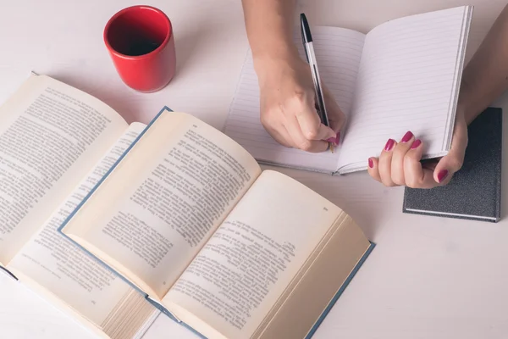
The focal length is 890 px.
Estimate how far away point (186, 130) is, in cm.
86.6
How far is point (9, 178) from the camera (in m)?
0.88
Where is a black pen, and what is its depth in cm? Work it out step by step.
Position in the image: (313, 70)
Edge pixels: (301, 14), (332, 152)
Size in the image = sqrt((332 - 301)**2 + (152 - 14)**2) = 141 px
Real size ~ 13.9 cm
Depth = focal length * real size / size in the image = 890 * 13.9 / 141 = 87.7 cm
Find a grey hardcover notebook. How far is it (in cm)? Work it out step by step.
Position in the image: (470, 178)
Edge pixels: (442, 216), (501, 110)
Size in the image = sqrt((501 - 442)**2 + (216 - 110)**2) = 121 px
Real size ~ 12.0 cm
Depth = focal length * real size / size in the image = 890 * 12.0 / 121 = 88.3 cm
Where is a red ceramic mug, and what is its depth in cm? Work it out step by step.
Position in the image: (141, 47)
Edge pixels: (129, 7), (155, 91)
Size in the image = sqrt((155 - 129)**2 + (91 - 7)**2) = 88 px
Real size ~ 9.1 cm
Depth = focal length * real size / size in the image = 890 * 9.1 / 88 = 92.0 cm
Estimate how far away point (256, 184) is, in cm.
85.9
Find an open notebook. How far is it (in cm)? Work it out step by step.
Position in the image: (372, 89)
Edge pixels: (238, 141), (463, 53)
Size in the image = sqrt((463 - 238)**2 + (141 - 53)**2) = 242 px
Real size ~ 24.5 cm
Depth = focal length * real size / size in the image = 890 * 24.5 / 242 = 90.1 cm
